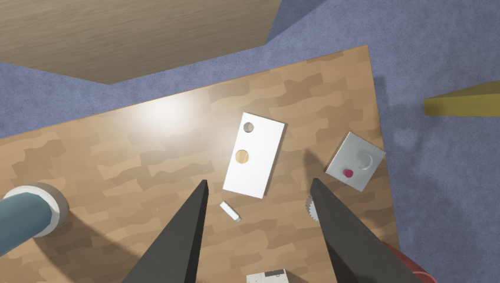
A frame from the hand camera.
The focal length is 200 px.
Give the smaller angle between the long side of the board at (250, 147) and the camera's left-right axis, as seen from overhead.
74 deg
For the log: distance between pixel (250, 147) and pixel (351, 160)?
181 mm
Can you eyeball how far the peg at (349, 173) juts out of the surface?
7 mm
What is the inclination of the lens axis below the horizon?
81 deg
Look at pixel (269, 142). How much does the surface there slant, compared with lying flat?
0 deg
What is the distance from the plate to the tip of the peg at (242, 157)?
9 mm
